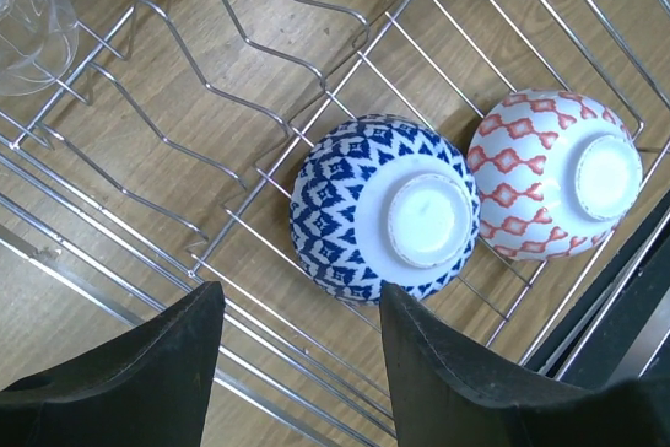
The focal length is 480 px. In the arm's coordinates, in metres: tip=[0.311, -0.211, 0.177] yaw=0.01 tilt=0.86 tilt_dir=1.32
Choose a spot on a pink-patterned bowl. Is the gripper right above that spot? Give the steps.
Pink-patterned bowl: pixel (554, 159)
Going straight down, the gripper lands at: (240, 249)
Offset right in the picture ~ 0.169 m
Offset up in the picture ~ 0.053 m
Picture right, in the arm's axes = (cos(yaw), sin(yaw)) = (cos(0.01), sin(0.01)) = (1.000, 0.010)
Picture up, in the arm's axes = (-sin(yaw), cos(yaw)) = (-0.010, 1.000)
Move = offset right * picture right + offset up * picture up = 0.169 * (1.000, 0.010) + 0.053 * (-0.010, 1.000) = (0.168, 0.055) m
Goal = tip + move = (0.311, -0.211) + (0.168, 0.055) = (0.479, -0.156) m
Length of the move = sqrt(0.168**2 + 0.055**2) = 0.177 m
Lined up (within 0.02 m)? 0.177 >= 0.02, so no
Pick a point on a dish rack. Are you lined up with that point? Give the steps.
Dish rack: pixel (330, 398)
Going straight down, the gripper lands at: (240, 249)
Offset right in the picture ~ 0.061 m
Offset up in the picture ~ -0.105 m
Picture right, in the arm's axes = (cos(yaw), sin(yaw)) = (cos(0.01), sin(0.01)) = (1.000, 0.010)
Picture up, in the arm's axes = (-sin(yaw), cos(yaw)) = (-0.010, 1.000)
Move = offset right * picture right + offset up * picture up = 0.061 * (1.000, 0.010) + (-0.105) * (-0.010, 1.000) = (0.062, -0.104) m
Goal = tip + move = (0.311, -0.211) + (0.062, -0.104) = (0.373, -0.315) m
Length of the move = sqrt(0.062**2 + (-0.104)**2) = 0.121 m
Lined up (within 0.02 m)? 0.121 >= 0.02, so no
